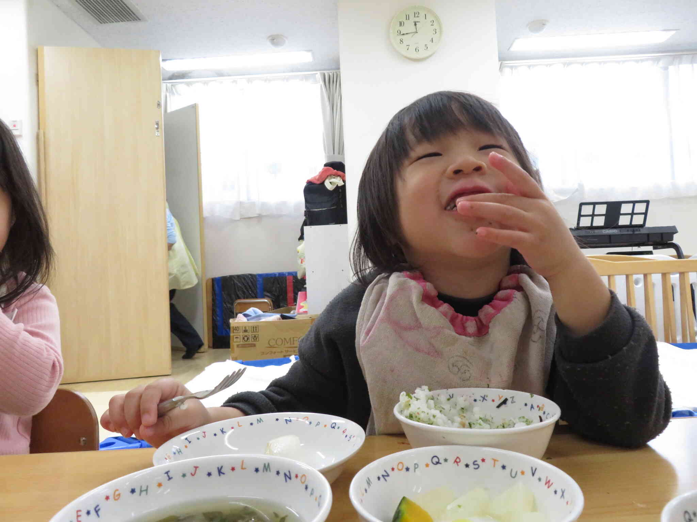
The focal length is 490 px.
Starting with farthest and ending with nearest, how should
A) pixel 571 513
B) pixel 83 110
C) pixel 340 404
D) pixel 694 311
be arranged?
1. pixel 83 110
2. pixel 694 311
3. pixel 340 404
4. pixel 571 513

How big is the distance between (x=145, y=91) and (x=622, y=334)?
3.56 m

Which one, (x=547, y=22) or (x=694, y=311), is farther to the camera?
(x=547, y=22)

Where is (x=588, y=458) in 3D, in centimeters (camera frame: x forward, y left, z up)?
(50, -24, -20)

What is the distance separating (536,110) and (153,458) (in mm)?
4953

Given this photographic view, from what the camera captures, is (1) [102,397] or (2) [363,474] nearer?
(2) [363,474]

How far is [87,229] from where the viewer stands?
3.33 m

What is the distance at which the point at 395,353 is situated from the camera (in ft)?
2.26

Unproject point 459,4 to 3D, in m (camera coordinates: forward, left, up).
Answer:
(3.37, -0.76, 1.75)

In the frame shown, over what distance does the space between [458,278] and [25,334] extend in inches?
29.6

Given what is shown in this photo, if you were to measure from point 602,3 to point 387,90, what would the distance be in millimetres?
1883

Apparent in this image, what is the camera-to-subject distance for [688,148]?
4.60 meters

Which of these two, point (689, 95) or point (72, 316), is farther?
point (689, 95)

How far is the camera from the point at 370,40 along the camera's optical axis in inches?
134

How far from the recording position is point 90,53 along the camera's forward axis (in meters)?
3.35

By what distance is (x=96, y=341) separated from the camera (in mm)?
3348

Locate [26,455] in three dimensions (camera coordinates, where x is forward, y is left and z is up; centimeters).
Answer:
(55, 36, -22)

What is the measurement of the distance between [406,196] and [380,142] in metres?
0.15

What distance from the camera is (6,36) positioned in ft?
10.4

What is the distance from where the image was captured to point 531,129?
470cm

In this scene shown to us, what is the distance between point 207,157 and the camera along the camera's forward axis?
4.81m

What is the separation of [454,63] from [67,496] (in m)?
3.46

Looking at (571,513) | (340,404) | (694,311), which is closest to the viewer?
(571,513)
